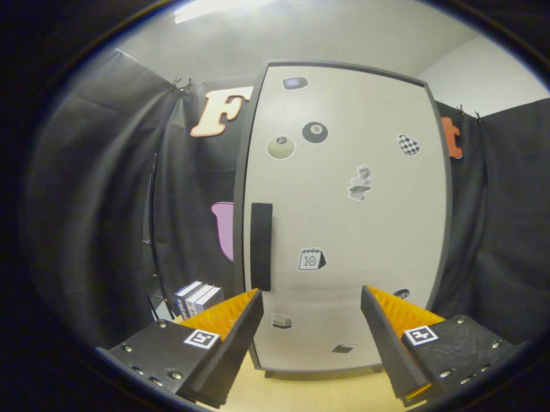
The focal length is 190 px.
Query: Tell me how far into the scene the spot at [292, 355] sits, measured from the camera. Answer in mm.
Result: 278 mm.
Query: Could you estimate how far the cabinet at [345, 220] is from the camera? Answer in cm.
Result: 26.8 cm.
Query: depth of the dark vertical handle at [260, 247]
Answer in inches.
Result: 10.8 in.
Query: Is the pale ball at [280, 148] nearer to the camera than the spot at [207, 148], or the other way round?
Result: The pale ball at [280, 148].
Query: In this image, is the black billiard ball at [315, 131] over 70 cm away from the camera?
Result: No.
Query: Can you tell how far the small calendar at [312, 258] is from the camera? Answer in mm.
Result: 274 mm.
